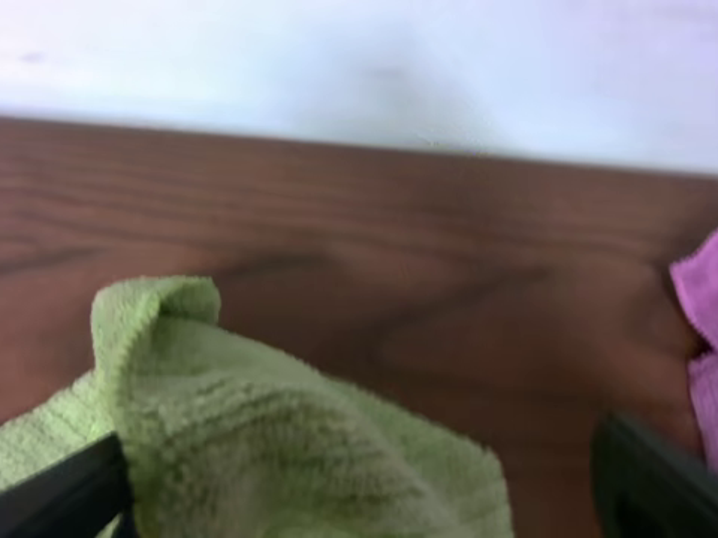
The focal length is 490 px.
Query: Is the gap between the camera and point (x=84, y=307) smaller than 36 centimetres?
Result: Yes.
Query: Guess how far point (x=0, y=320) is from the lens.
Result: Approx. 18.9 centimetres.
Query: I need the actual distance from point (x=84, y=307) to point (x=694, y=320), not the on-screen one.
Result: Approx. 25.9 centimetres.
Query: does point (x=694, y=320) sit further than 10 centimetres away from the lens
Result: Yes.
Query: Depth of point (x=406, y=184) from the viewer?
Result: Approx. 23.6 centimetres.
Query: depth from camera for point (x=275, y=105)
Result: Approx. 24.6 centimetres.
